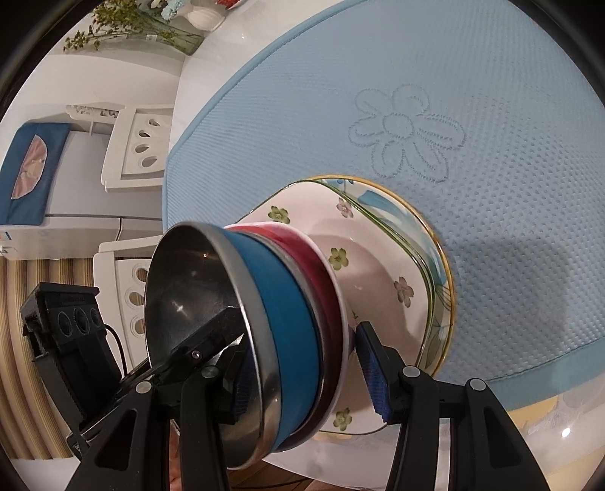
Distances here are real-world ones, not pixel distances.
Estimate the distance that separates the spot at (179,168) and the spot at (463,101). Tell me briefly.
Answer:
About 43.4 cm, straight-line.
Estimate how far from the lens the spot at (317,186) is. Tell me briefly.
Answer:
Looks like 15.1 cm.
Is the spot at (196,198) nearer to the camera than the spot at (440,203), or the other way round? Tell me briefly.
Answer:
The spot at (440,203) is nearer the lens.
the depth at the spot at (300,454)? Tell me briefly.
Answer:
Approximately 23.9 cm.
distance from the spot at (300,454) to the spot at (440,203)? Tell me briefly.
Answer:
Best guess: 33.0 cm.
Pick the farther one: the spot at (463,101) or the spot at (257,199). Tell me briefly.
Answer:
The spot at (257,199) is more distant.
